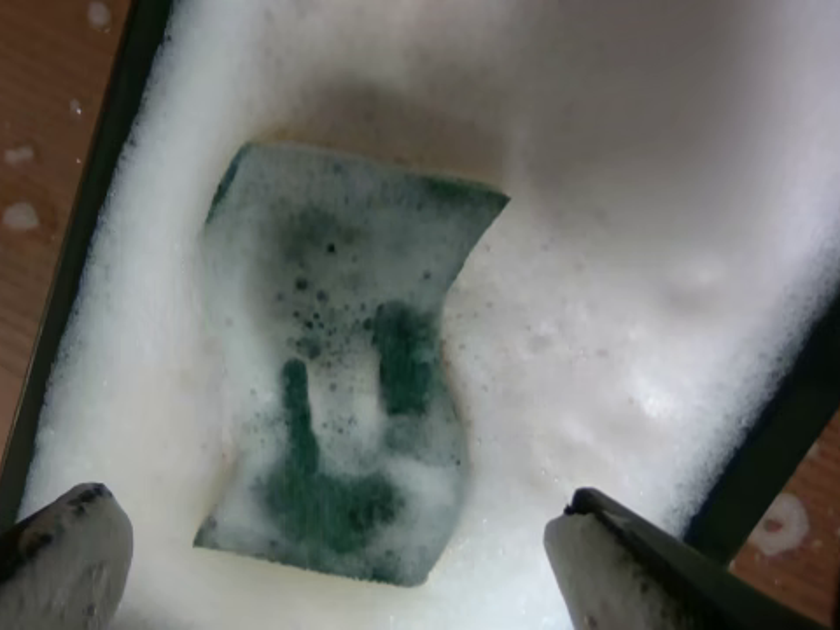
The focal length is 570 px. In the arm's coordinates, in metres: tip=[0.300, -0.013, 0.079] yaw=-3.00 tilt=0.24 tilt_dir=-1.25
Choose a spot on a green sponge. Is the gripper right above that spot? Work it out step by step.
Green sponge: pixel (343, 366)
Spot straight below the gripper: (345, 383)
Error right in the picture ≈ 0.000 m
Error up in the picture ≈ 0.004 m
Picture right, in the arm's axes = (cos(yaw), sin(yaw)) = (cos(-3.00), sin(-3.00)) = (-0.990, -0.141)
Picture up, in the arm's axes = (-sin(yaw), cos(yaw)) = (0.141, -0.990)
Move = error right * picture right + error up * picture up = 0.000 * (-0.990, -0.141) + 0.004 * (0.141, -0.990) = (0.001, -0.004) m
New position = tip + move = (0.300, -0.013) + (0.001, -0.004) = (0.301, -0.017) m
Length of the move = sqrt(0.001^2 + (-0.004)^2) = 0.004 m
Lined up (within 0.02 m)? 0.004 < 0.02, so yes
